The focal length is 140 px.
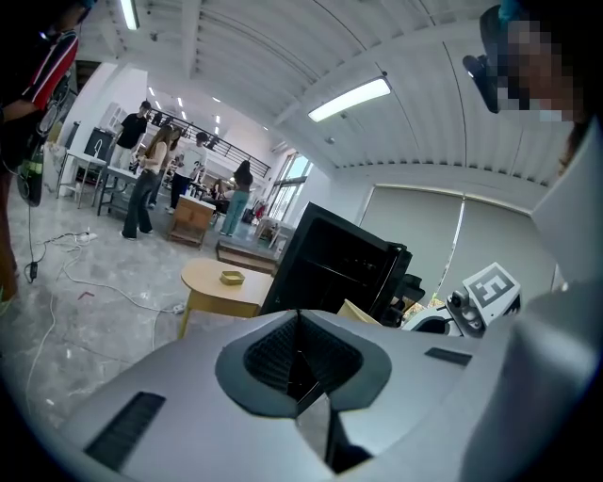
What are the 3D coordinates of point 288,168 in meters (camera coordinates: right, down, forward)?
(-0.381, -2.545, 4.628)

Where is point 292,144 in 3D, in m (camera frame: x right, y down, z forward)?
(-0.149, -2.016, 2.635)

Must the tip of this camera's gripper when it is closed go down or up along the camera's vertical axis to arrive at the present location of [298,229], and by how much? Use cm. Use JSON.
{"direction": "up", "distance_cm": 8.9}

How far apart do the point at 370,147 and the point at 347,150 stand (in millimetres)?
526

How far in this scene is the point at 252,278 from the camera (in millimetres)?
1107

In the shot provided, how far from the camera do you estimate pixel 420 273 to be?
169.7 cm

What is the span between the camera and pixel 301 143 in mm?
2662

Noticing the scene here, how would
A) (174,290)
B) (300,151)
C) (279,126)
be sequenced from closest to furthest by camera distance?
(174,290) < (279,126) < (300,151)

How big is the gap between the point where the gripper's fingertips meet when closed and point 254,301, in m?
0.824

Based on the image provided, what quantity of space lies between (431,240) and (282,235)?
3.066 m

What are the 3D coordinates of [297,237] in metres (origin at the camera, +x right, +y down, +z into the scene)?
(-0.008, -0.010, 0.426)

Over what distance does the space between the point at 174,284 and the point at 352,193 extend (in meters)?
3.281

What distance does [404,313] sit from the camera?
1.413m

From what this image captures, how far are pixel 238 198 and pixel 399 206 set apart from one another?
2938 millimetres

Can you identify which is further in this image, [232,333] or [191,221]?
[191,221]

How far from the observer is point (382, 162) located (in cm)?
233.1

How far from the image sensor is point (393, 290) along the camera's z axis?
422 millimetres

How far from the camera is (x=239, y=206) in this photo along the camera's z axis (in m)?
2.615

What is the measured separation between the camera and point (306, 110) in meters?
1.824

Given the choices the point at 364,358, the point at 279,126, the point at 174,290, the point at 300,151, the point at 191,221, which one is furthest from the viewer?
the point at 300,151

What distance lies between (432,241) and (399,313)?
1224mm

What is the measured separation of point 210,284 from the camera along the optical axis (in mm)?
752

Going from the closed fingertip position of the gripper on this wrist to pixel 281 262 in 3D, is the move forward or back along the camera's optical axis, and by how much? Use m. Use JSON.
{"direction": "forward", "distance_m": 0.325}

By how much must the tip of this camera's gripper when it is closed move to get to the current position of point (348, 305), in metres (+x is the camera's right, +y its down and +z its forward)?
(0.109, 0.103, 0.207)

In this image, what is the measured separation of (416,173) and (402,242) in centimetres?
119.7

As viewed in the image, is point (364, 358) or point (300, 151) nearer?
point (364, 358)

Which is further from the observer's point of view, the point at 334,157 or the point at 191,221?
the point at 334,157
